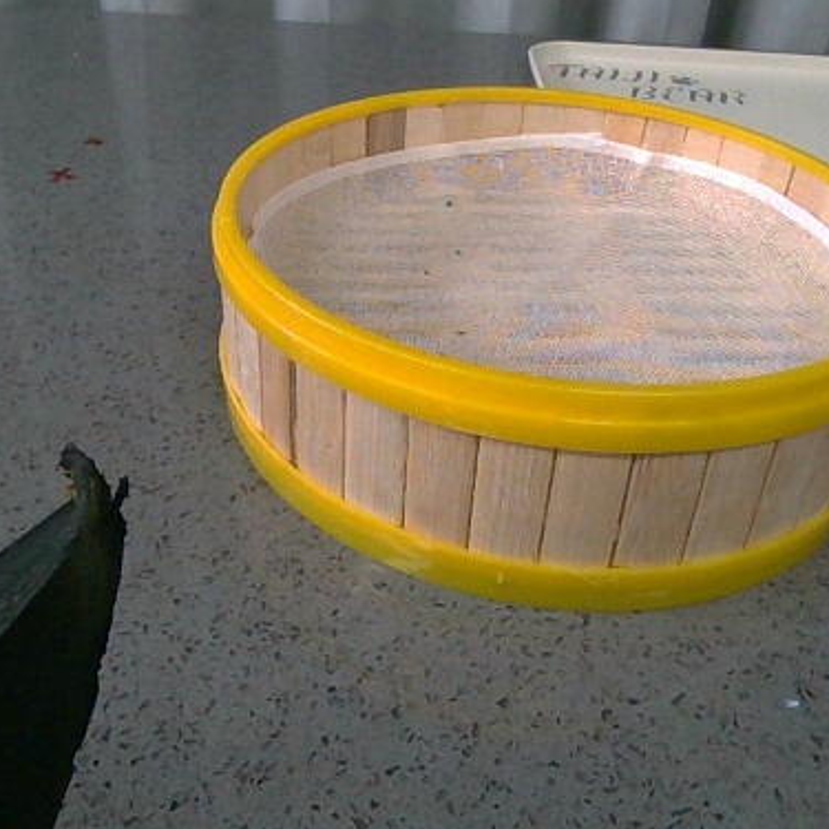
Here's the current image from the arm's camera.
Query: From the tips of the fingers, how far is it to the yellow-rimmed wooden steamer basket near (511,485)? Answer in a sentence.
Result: The yellow-rimmed wooden steamer basket sits 11 centimetres from the gripper's fingertips.
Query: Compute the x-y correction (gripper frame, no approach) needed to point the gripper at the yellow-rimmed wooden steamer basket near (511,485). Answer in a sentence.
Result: Aligning the claw with the yellow-rimmed wooden steamer basket near (511,485) in the gripper's own frame takes 2 centimetres right and 6 centimetres down.
